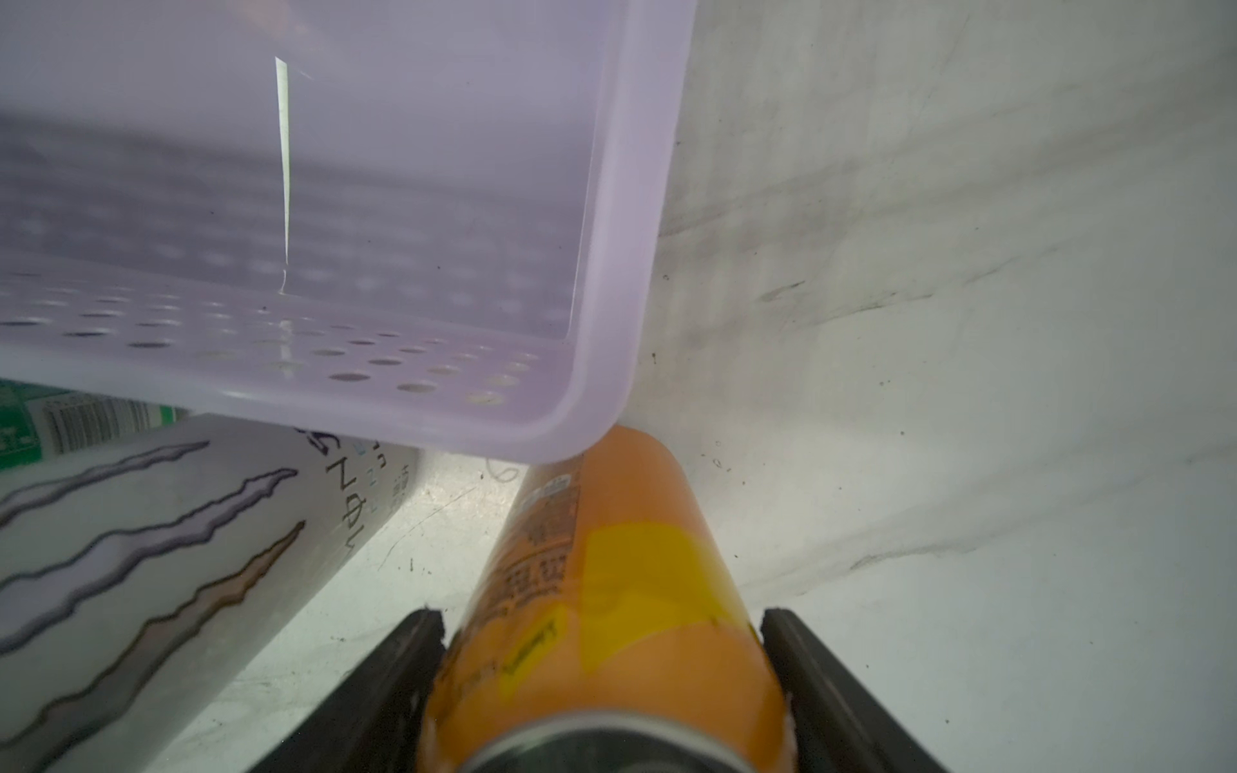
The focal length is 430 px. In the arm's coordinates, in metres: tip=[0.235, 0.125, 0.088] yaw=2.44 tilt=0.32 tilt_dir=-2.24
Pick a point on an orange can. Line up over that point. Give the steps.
Orange can: at (623, 588)
Where the gripper would land: (607, 494)
Error right in the image ~ 0.003 m
Error up in the image ~ 0.022 m (measured in the arm's xy plane; from this camera angle, the point appears below the landing spot)
Image right, in the arm's axes = (cos(yaw), sin(yaw)) = (cos(2.44), sin(2.44)) = (-0.764, 0.645)
Image up, in the arm's axes = (-sin(yaw), cos(yaw)) = (-0.645, -0.764)
Move = error right * image right + error up * image up = 0.003 * (-0.764, 0.645) + 0.022 * (-0.645, -0.764) = (-0.016, -0.015) m
New position = tip + move = (0.235, 0.125) + (-0.016, -0.015) = (0.219, 0.110) m
Distance to move = sqrt((-0.016)**2 + (-0.015)**2) = 0.022 m
Lined up before moving (within 0.02 m)? 0.022 >= 0.02, so no
